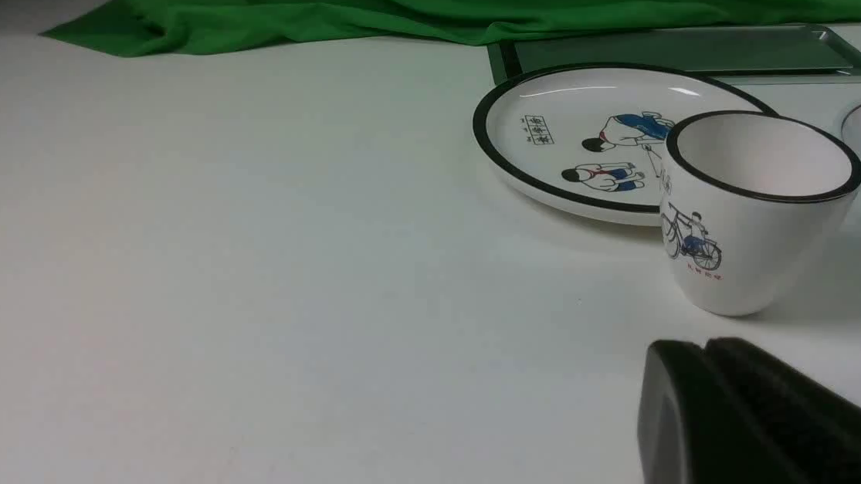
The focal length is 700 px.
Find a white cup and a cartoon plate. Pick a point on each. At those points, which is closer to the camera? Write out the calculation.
White cup: pixel (751, 236), depth ~ 27.8 cm
Cartoon plate: pixel (574, 103), depth ~ 49.0 cm
Depths: 27.8 < 49.0
Closer: white cup
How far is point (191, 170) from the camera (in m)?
0.44
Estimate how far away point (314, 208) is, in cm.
40.7
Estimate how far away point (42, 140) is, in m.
0.48
